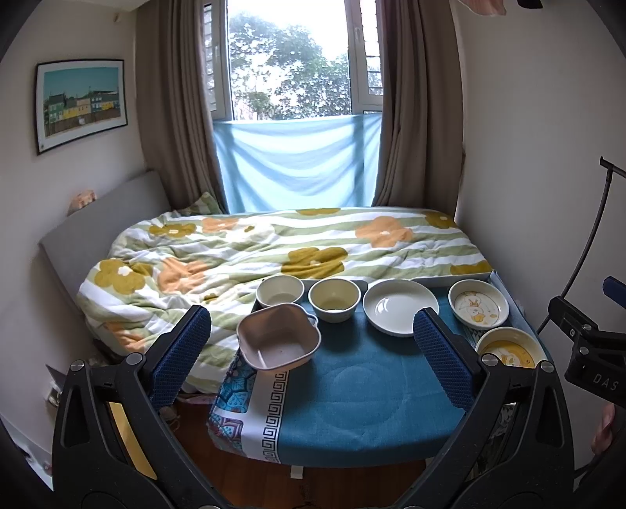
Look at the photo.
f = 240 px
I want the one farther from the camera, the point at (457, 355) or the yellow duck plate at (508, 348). the yellow duck plate at (508, 348)
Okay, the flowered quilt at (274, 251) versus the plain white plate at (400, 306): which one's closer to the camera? the plain white plate
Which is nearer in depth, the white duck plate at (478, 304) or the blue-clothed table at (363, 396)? the blue-clothed table
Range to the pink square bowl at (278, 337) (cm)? 47.9 cm
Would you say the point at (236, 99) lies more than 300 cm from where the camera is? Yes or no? no
